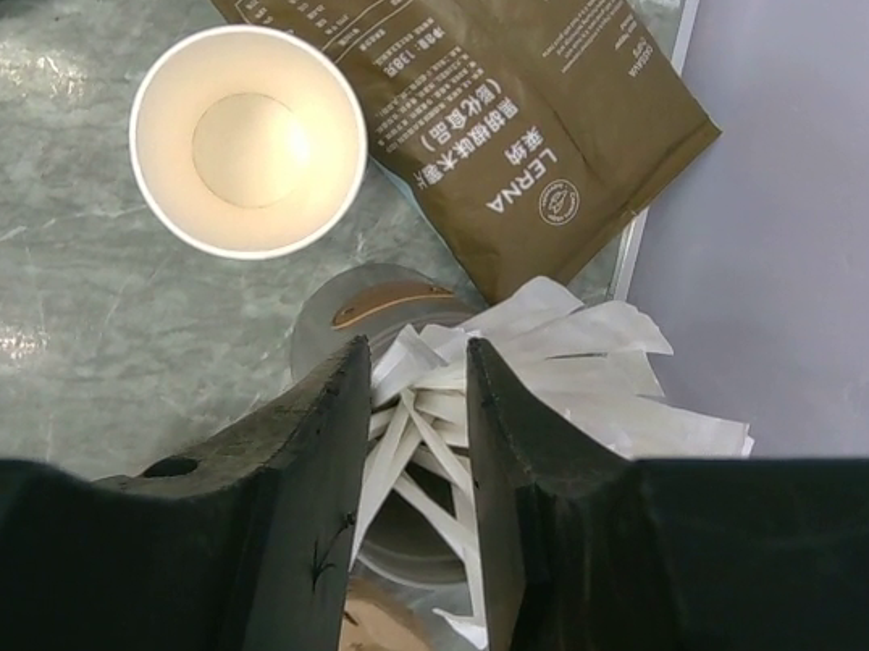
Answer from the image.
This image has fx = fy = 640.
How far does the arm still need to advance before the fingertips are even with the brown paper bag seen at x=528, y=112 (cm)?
About 20.6 cm
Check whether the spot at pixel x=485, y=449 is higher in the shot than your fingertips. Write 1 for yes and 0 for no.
0
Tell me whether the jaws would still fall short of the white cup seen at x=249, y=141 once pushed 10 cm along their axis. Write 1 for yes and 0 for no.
1
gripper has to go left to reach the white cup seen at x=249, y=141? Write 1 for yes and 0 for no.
1
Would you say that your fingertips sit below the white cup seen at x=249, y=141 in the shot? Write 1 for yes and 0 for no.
1
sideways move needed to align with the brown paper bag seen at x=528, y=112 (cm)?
Right 5.2 cm
